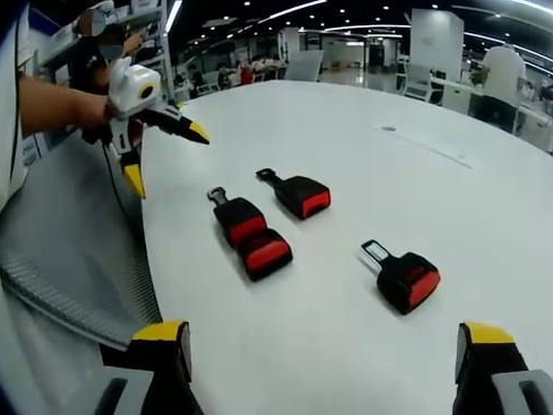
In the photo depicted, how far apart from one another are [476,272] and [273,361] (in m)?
0.244

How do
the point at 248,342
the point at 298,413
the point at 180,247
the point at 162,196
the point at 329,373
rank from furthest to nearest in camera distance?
the point at 162,196
the point at 180,247
the point at 248,342
the point at 329,373
the point at 298,413

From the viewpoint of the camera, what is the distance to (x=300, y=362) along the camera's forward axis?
0.525 feet

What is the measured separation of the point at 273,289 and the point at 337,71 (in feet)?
19.820

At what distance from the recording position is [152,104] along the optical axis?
29.7cm

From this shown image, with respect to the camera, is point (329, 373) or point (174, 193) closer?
point (329, 373)

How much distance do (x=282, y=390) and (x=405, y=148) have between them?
54.9 centimetres

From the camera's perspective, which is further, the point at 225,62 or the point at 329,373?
the point at 225,62

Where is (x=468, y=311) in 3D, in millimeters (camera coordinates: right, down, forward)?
(189, 101, 159)

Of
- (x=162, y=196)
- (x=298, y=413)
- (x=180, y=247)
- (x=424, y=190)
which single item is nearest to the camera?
(x=298, y=413)

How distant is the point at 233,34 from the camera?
4387 millimetres

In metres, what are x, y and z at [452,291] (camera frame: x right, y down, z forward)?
(0.182, 0.085, 0.183)

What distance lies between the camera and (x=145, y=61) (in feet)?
8.533

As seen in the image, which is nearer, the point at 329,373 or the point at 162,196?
the point at 329,373

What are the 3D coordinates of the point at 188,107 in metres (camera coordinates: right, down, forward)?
(-0.511, -0.565, 1.191)

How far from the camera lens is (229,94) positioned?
1.357 m

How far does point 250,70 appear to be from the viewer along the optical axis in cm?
378.4

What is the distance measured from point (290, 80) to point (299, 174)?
4.898ft

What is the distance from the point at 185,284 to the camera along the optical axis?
0.795 ft

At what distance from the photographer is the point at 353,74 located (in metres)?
4.806

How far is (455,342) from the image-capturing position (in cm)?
13.9

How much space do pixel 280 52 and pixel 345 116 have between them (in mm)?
5309

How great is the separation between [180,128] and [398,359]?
1.264 ft
